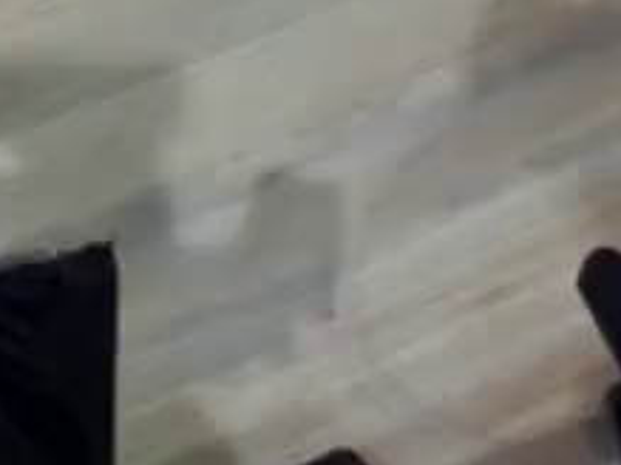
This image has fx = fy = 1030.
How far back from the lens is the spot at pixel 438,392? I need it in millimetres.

Approximately 525mm.

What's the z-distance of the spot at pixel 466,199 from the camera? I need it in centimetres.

Approximately 52.0cm.

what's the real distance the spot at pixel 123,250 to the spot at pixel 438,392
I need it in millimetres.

Approximately 170mm.

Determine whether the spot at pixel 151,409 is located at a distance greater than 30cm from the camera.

Yes.

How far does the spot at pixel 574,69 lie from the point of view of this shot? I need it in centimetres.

Approximately 53.2cm.

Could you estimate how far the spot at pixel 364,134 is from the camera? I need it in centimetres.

Approximately 50.1cm.

